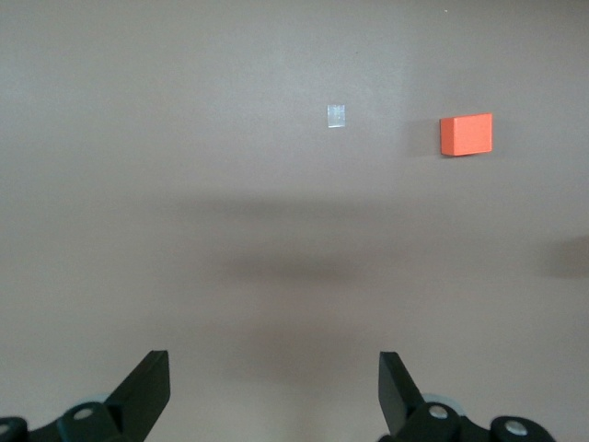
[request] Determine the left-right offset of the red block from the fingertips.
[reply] 23.0 centimeters to the right
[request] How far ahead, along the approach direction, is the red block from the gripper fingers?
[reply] roughly 31.0 centimeters
